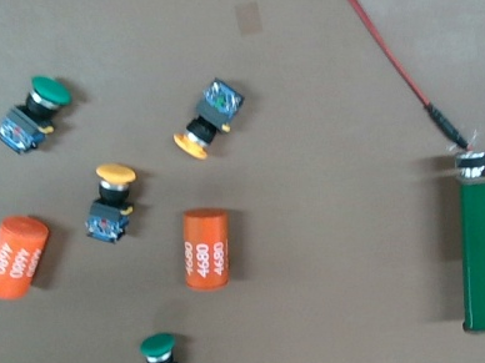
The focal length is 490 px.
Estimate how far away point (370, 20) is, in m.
0.48
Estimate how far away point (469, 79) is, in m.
0.49
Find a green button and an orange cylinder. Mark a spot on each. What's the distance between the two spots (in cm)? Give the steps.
Green button: at (48, 87), depth ~ 48.4 cm
Orange cylinder: at (20, 240), depth ~ 50.4 cm
Offset across the image ~ 16.0 cm
Depth offset = 50.4 - 48.4 = 2.0 cm
Distance = sqrt(offset across the image**2 + depth offset**2) = sqrt(16.0**2 + 2.0**2) = 16.1 cm
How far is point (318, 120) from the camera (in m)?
0.51
